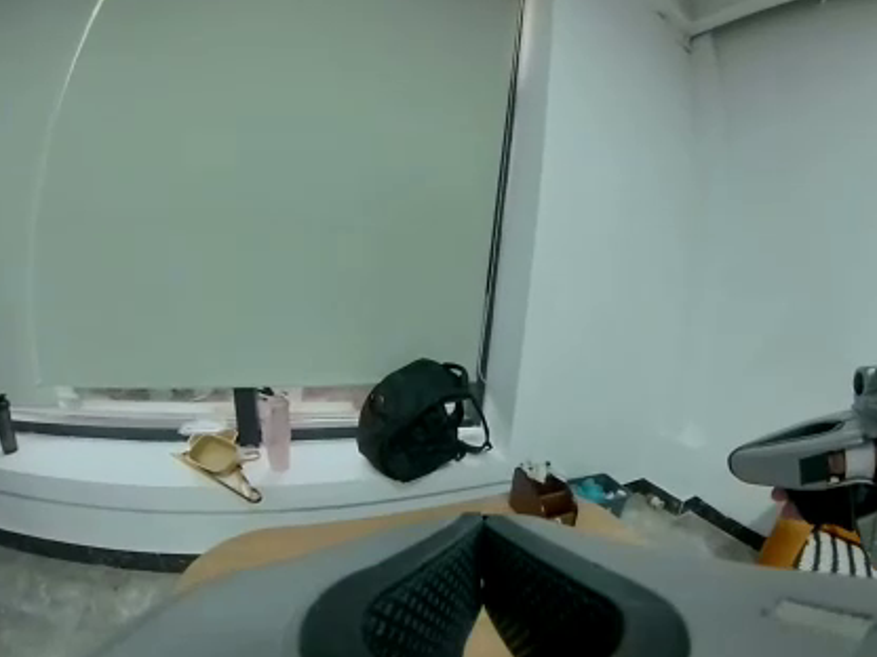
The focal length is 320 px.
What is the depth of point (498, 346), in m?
1.241
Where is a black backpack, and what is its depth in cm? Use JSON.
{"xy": [414, 411], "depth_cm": 89.8}
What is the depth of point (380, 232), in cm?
101.3
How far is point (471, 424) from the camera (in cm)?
138.5
